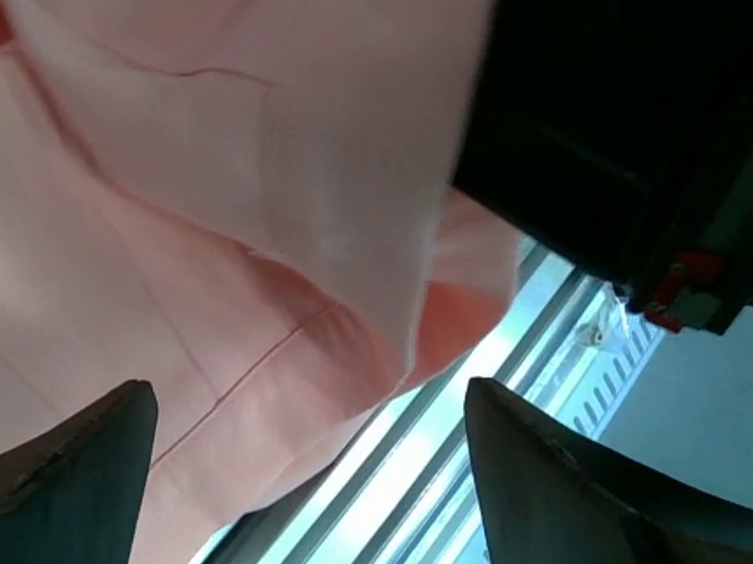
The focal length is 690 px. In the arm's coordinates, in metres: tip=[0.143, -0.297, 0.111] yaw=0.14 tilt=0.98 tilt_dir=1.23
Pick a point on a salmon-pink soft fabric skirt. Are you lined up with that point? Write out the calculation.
Salmon-pink soft fabric skirt: pixel (86, 139)
Going straight down, the gripper lands at: (141, 355)
Offset right in the picture ≈ -0.021 m
Offset up in the picture ≈ 0.069 m
Picture right, in the arm's axes = (cos(yaw), sin(yaw)) = (cos(0.14), sin(0.14)) = (0.990, 0.140)
Picture up, in the arm's axes = (-sin(yaw), cos(yaw)) = (-0.140, 0.990)
Move = offset right × picture right + offset up × picture up = -0.021 × (0.990, 0.140) + 0.069 × (-0.140, 0.990) = (-0.030, 0.065) m
Target = tip + move = (0.143, -0.297) + (-0.030, 0.065) = (0.113, -0.232) m
Distance to move = √((-0.030)² + 0.065²) = 0.072 m
Lined up (within 0.02 m)? 0.072 ≥ 0.02, so no
